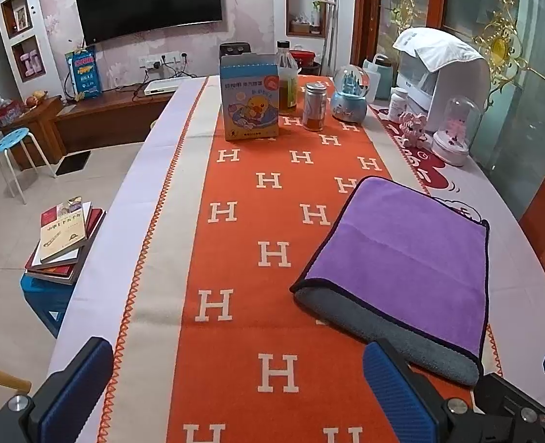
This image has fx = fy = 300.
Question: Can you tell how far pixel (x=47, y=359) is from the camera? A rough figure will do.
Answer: 92cm

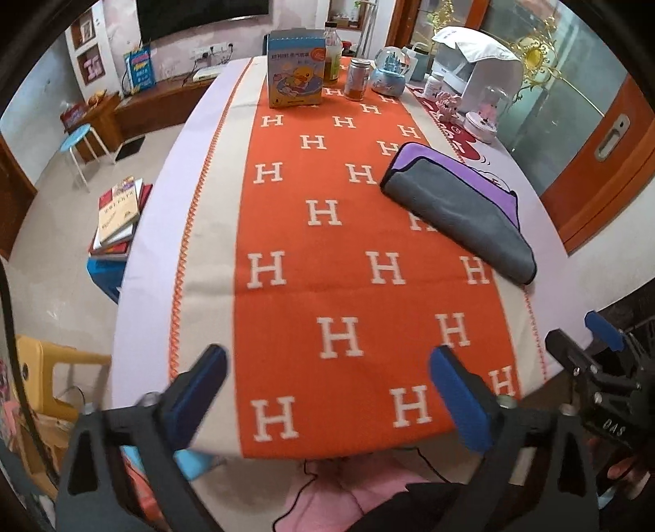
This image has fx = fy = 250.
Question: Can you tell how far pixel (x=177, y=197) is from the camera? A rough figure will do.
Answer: 34cm

